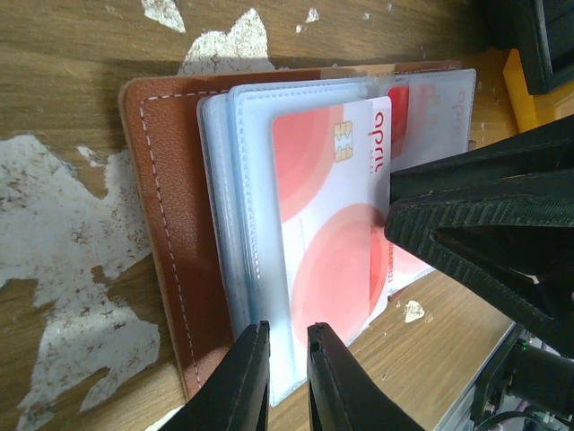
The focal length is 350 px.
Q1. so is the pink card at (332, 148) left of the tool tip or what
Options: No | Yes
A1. No

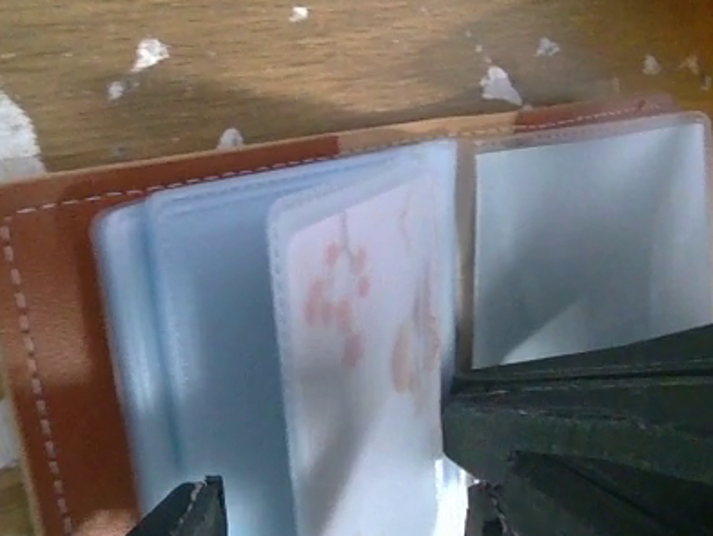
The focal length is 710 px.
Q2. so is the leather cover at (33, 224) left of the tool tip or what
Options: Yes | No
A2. Yes

